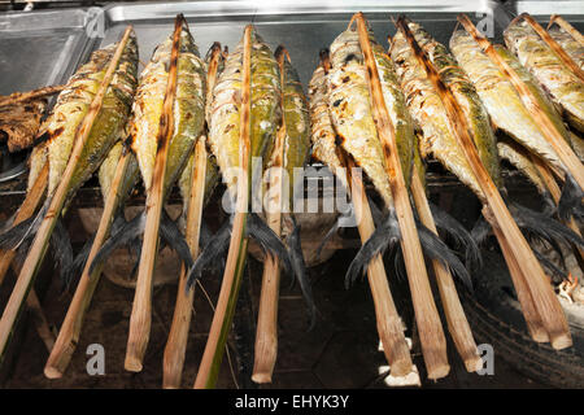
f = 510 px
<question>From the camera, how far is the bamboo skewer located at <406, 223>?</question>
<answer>Approx. 540 millimeters</answer>
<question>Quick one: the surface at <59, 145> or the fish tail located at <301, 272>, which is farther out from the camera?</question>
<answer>The surface at <59, 145></answer>
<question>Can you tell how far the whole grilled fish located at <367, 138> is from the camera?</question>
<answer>Approx. 614 millimeters</answer>
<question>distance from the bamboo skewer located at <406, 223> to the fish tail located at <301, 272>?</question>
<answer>Approx. 123 millimeters</answer>
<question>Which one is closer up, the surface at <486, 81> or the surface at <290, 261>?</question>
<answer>The surface at <290, 261></answer>
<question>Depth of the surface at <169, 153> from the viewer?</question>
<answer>Approx. 604 millimeters</answer>
